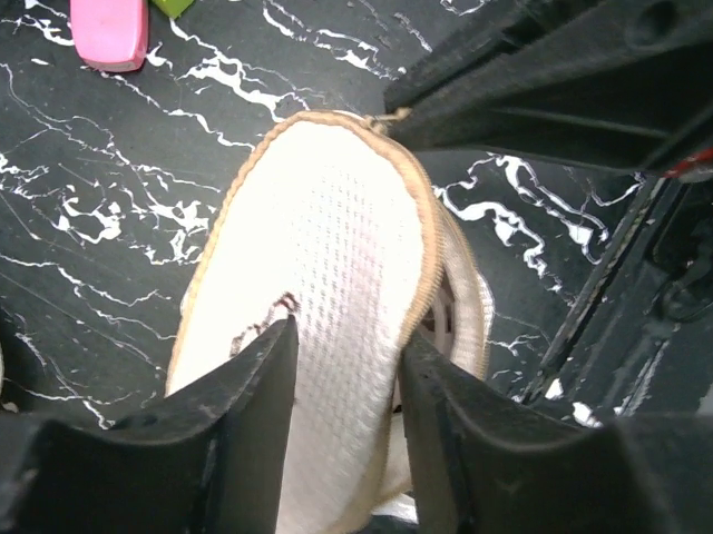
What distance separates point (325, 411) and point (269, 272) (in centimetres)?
5.1

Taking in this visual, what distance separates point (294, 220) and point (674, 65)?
11.1cm

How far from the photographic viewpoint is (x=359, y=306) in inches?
5.36

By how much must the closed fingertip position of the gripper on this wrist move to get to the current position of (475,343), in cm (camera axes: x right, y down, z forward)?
(4.2, 0.5, 0.8)

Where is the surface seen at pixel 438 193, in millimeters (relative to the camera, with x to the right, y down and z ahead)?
(60, -54, 353)

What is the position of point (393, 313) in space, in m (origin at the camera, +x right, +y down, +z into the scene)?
(0.010, 0.012, 0.129)

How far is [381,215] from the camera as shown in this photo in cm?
13.9

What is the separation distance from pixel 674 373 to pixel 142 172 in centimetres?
42.6

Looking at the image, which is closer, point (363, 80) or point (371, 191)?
point (371, 191)

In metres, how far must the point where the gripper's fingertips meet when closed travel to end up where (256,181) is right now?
0.07

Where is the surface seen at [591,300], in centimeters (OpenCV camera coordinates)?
(18.0, 2.6, 37.1)

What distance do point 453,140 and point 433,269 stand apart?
4.6 cm

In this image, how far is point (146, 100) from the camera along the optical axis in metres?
0.32

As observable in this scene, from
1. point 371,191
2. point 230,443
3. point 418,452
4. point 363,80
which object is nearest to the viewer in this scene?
point 230,443

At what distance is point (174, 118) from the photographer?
1.068ft

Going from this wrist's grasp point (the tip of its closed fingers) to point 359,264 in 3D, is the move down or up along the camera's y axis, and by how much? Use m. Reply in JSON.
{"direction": "up", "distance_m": 0.021}

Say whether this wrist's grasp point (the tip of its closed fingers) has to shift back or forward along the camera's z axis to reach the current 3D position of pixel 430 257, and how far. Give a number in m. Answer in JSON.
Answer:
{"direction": "back", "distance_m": 0.019}

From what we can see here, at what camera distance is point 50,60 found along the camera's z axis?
0.31 m

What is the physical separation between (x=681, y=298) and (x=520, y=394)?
0.497 ft

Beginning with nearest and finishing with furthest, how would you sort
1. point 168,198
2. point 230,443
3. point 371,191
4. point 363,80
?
point 230,443 < point 371,191 < point 168,198 < point 363,80

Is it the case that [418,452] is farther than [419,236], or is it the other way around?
[419,236]

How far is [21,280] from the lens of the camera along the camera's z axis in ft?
1.01

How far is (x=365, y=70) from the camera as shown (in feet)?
1.14

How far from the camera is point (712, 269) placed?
379 mm

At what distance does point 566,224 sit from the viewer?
36.8 centimetres

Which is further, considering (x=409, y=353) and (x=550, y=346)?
(x=550, y=346)

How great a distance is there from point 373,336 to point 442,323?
32 mm
